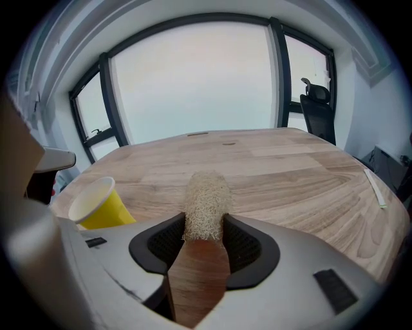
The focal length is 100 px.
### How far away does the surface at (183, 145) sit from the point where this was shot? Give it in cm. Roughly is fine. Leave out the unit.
39

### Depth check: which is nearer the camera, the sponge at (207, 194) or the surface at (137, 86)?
sponge at (207, 194)

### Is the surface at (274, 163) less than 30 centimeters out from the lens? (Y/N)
Y

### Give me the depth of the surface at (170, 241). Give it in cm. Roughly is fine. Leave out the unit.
7

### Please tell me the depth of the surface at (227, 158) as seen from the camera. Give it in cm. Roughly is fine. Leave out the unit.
26

